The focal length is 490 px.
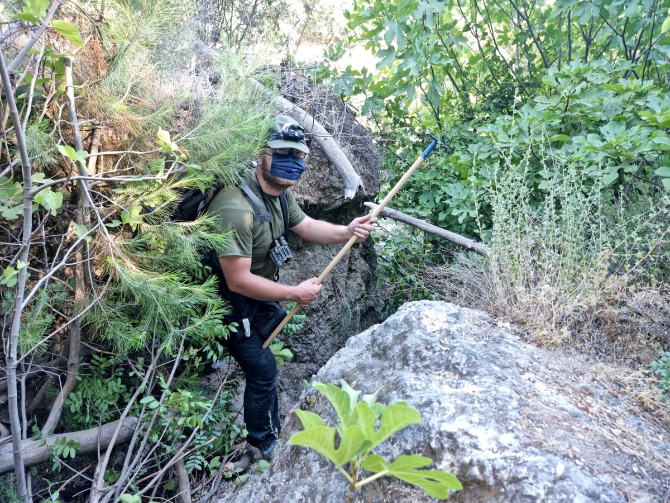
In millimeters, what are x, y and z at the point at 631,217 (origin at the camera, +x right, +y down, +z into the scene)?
(2009, -229, 3324)

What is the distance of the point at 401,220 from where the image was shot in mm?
4801

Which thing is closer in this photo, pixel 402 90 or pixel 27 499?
pixel 27 499

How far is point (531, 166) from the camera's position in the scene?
13.7 feet

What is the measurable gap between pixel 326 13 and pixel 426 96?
9.14 feet

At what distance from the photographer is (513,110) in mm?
3943

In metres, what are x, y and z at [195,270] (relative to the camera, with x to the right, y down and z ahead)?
(-0.86, 0.11, 3.01)

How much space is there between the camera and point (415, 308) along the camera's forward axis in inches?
107

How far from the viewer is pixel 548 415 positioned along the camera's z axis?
1968 mm

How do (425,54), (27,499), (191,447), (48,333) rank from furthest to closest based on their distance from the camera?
(425,54) → (191,447) → (48,333) → (27,499)

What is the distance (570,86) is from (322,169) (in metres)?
2.18

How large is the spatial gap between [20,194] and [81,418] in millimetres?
1494

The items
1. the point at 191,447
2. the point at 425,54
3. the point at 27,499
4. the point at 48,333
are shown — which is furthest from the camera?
the point at 425,54

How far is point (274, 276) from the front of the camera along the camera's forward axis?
11.5 ft

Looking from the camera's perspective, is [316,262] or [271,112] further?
[316,262]

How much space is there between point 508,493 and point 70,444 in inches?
94.3

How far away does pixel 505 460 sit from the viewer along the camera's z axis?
5.82 ft

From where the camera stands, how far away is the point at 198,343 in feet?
10.6

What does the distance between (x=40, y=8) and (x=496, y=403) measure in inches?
91.6

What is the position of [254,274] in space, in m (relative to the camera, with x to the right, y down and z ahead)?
(-0.55, 0.16, 3.39)

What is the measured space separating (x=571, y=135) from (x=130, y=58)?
335cm

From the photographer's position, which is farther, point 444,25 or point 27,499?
point 444,25

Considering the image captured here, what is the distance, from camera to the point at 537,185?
4230mm
